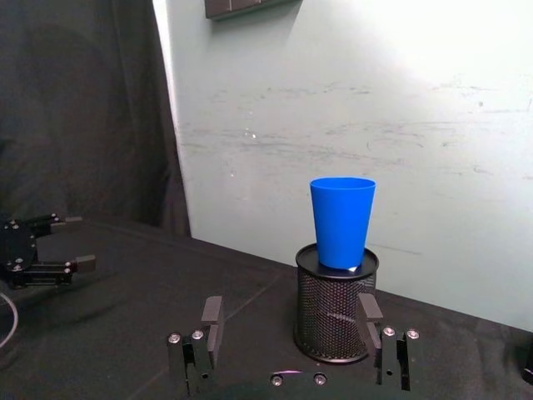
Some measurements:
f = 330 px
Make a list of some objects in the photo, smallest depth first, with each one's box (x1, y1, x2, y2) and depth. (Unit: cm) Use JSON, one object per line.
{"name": "blue plastic cup", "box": [310, 177, 376, 269], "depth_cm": 29.9}
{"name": "black mesh pen holder", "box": [294, 244, 379, 364], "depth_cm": 32.3}

